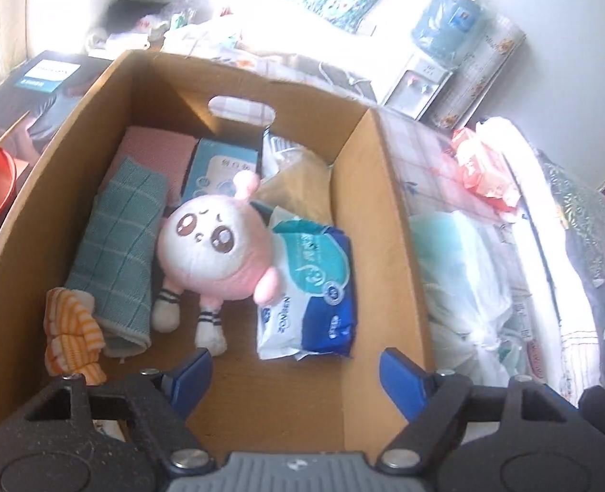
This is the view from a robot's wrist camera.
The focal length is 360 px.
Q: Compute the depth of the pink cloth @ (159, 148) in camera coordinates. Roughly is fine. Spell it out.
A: fourteen inches
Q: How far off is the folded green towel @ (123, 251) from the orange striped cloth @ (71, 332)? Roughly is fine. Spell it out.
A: three inches
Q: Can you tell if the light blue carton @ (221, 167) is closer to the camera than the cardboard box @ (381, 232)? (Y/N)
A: N
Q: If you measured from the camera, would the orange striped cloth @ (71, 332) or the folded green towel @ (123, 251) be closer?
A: the orange striped cloth
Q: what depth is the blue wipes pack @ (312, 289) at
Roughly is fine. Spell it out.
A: twelve inches
